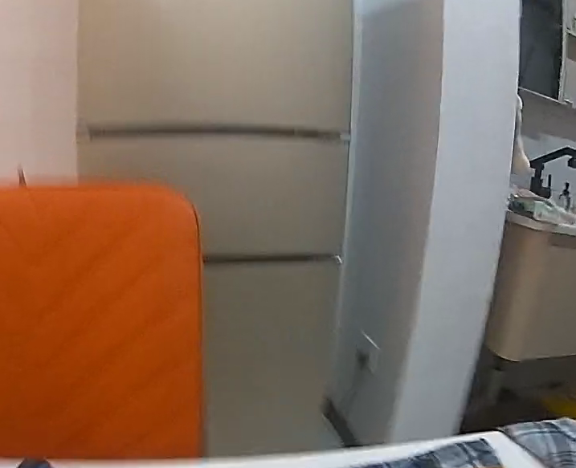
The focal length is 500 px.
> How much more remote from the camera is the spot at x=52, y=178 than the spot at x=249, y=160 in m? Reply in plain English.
The spot at x=52, y=178 is 0.362 meters farther back.
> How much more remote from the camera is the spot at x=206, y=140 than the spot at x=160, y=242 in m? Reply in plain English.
The spot at x=206, y=140 is 0.421 meters farther back.
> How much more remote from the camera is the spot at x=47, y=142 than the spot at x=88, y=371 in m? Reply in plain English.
The spot at x=47, y=142 is 0.801 meters farther back.
